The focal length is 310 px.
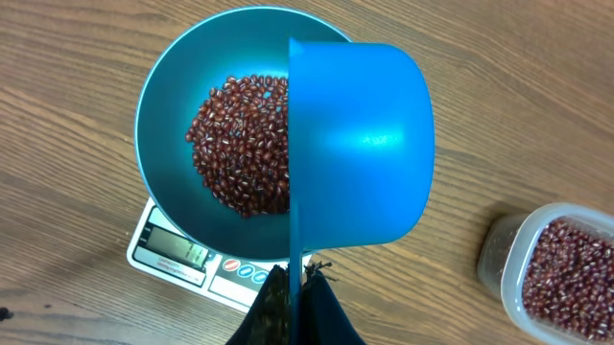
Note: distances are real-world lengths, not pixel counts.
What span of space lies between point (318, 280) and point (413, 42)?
305mm

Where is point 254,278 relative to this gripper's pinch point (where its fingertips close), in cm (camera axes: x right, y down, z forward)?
(-4.5, 6.3, 18.7)

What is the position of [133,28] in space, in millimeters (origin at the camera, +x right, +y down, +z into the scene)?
(-159, -133, 288)

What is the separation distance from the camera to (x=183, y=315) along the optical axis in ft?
0.960

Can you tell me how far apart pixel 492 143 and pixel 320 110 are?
0.307 meters

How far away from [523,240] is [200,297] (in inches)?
11.39

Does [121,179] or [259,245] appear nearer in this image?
[259,245]

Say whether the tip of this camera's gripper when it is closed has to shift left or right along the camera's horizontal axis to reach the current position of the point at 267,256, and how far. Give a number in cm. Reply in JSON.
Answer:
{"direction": "left", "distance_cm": 2.4}

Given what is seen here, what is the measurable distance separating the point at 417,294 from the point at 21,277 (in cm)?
37.4

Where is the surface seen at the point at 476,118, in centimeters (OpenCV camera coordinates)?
(18.0, -5.5, 32.4)

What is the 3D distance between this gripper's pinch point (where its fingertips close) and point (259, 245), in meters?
0.123

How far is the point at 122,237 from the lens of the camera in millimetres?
286

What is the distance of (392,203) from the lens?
9.2 cm

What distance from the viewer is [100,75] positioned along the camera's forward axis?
0.933ft

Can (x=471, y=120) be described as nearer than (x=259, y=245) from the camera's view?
No

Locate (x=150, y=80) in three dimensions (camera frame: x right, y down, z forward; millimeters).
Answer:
(-95, -56, 191)

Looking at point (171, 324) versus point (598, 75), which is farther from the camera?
point (598, 75)

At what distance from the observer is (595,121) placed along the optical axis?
1.110 ft

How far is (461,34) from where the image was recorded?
32.2 centimetres

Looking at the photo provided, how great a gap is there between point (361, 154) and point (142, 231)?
0.248 m

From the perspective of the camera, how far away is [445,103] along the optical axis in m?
0.320

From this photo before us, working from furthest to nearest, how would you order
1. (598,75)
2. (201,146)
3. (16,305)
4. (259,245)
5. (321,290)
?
(598,75) → (16,305) → (201,146) → (259,245) → (321,290)

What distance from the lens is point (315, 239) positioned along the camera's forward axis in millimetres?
94

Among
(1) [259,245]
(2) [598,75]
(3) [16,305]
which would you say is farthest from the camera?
(2) [598,75]

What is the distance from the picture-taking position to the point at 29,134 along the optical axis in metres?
0.278

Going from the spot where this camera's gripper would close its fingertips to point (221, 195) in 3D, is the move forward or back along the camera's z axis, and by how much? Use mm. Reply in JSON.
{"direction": "forward", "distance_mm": 149}

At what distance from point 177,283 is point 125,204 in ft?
0.288
